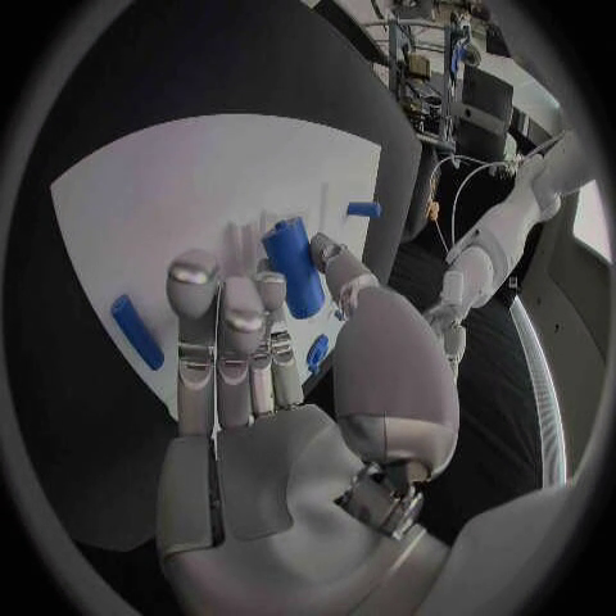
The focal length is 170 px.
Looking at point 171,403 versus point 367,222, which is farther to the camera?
point 367,222

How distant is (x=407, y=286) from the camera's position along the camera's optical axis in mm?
1499

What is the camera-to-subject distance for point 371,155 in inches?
8.65

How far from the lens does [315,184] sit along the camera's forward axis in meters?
0.17

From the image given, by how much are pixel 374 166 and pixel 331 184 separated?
12.3cm

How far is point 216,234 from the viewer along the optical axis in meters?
0.12

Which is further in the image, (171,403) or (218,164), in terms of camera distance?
(171,403)

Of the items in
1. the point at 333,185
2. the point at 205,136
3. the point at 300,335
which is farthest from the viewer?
the point at 300,335

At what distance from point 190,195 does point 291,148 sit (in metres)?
0.09

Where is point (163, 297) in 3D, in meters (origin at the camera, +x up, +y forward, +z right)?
(0.006, 0.101, -0.102)

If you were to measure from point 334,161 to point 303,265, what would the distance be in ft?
0.40

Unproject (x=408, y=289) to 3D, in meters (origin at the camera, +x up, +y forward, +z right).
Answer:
(0.137, 1.476, 1.015)

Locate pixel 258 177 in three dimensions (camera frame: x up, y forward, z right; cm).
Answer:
(8.2, 11.9, -3.6)

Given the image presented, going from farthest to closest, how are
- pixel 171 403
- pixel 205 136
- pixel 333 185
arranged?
pixel 333 185 > pixel 171 403 > pixel 205 136

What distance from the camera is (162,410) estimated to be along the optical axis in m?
0.13

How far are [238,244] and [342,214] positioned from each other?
0.15m

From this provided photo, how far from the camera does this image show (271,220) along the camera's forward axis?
14.6 centimetres

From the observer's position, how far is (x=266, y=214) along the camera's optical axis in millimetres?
140

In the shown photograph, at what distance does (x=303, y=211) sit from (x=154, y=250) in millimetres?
138

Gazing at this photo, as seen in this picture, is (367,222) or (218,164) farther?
(367,222)

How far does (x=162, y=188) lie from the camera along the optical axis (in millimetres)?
73

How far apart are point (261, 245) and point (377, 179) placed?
0.26 metres

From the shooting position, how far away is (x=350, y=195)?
0.723 ft
